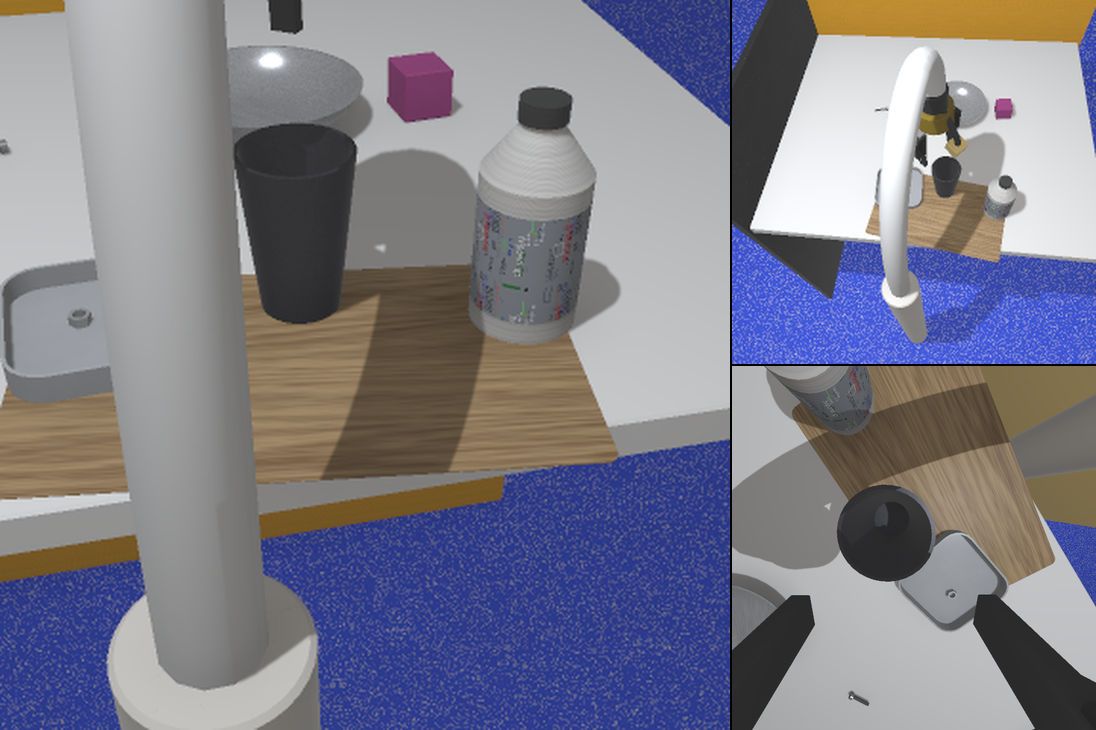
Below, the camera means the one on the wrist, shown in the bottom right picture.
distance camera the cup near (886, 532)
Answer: about 23.5 centimeters
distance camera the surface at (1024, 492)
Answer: about 24.1 centimeters
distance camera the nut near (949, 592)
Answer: about 26.3 centimeters
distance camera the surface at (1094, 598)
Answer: about 139.6 centimeters
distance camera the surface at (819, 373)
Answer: about 10.3 centimeters
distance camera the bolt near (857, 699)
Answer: about 31.6 centimeters
